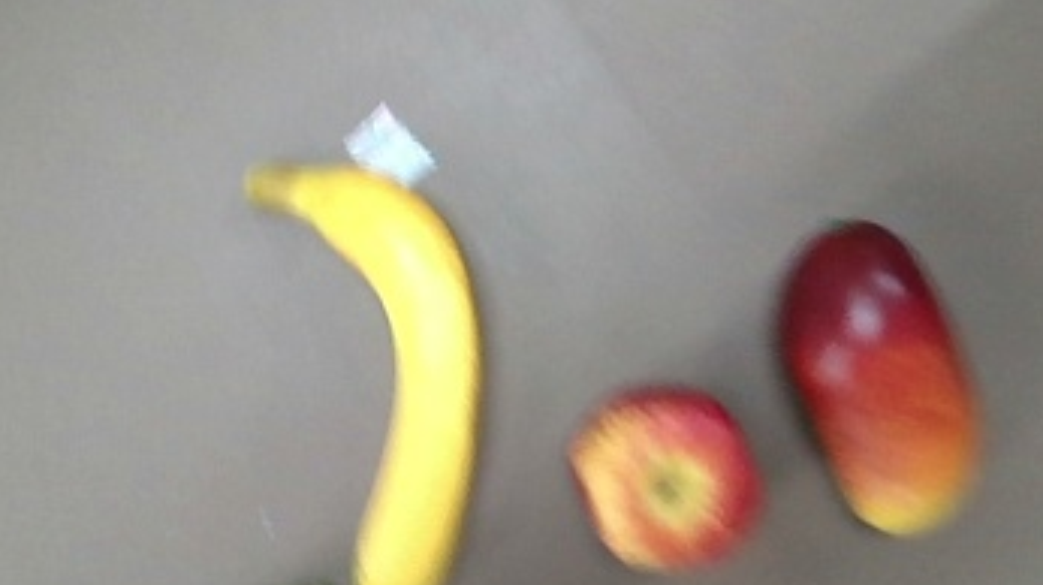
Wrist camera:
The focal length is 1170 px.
- the apple at (661, 459) width, estimated: 0.062 metres.
- depth to the banana at (372, 218): 0.456 metres.
- measured depth of the apple at (661, 459): 0.427 metres.
